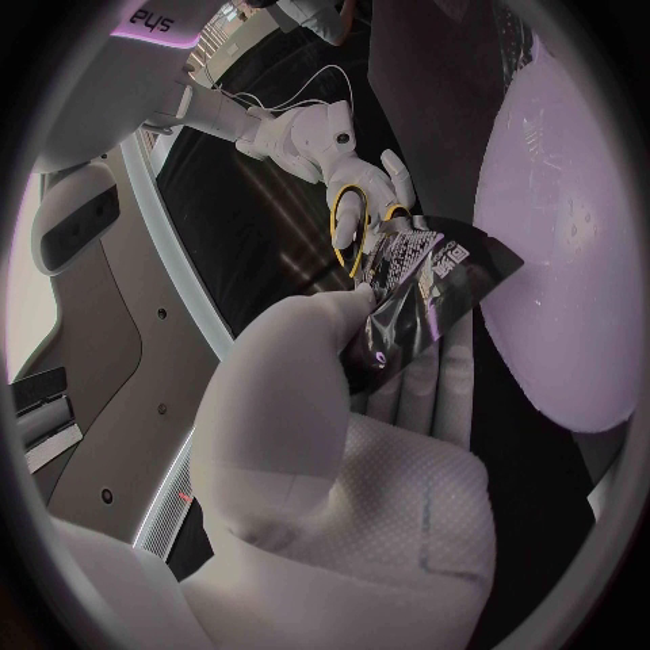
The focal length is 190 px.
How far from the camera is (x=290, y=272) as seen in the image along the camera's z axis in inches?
51.89

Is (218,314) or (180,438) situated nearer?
(180,438)

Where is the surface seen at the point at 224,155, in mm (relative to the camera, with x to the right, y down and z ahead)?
(-776, -1025, 1029)

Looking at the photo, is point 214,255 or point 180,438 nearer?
point 180,438

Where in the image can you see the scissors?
[356,224]

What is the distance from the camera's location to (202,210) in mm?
1159

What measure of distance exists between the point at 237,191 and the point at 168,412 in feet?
4.365

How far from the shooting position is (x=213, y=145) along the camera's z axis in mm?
997

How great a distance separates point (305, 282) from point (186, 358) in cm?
101.8

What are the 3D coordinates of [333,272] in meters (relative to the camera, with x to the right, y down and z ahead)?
(0.046, -0.302, 1.297)

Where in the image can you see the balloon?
(569, 259)

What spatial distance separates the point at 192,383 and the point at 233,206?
1.100m

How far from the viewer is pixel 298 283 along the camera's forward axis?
4.411 ft

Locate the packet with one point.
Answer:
(423, 290)

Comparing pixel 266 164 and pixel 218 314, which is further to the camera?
pixel 218 314

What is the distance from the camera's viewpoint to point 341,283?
1.319 meters

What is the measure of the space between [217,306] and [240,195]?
2.546ft

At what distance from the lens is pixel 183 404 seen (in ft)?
3.316

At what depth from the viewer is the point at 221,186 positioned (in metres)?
1.106

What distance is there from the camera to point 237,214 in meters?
1.179
